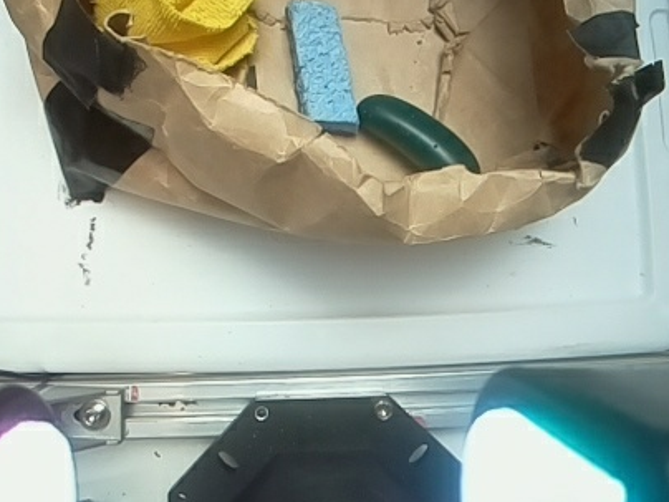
### The spot at pixel (550, 78) is how far from the camera?
A: 19.0 inches B: 12.2 inches
B: 12.2 inches

### Give the depth of the spot at pixel (368, 362) relative to the camera.
A: 5.3 inches B: 11.6 inches
B: 11.6 inches

### Find the depth of the spot at pixel (322, 75).
A: 24.4 inches B: 11.4 inches
B: 11.4 inches

### I need the depth offset of the spot at pixel (520, 70) relative to the spot at pixel (219, 96), please.
A: 5.3 inches B: 11.1 inches C: 2.5 inches
A: 5.3 inches

### What distance separates the spot at pixel (414, 254) from the camera?
A: 22.8 inches B: 43.6 inches C: 6.2 inches D: 11.9 inches
D: 11.9 inches

### the depth at the spot at pixel (403, 126)?
A: 5.4 inches B: 11.4 inches C: 2.5 inches
B: 11.4 inches

### Judging from the image, how far is the spot at pixel (368, 362) from the spot at pixel (414, 254)?
A: 19.0 inches B: 2.5 inches C: 4.9 inches D: 9.6 inches
B: 2.5 inches

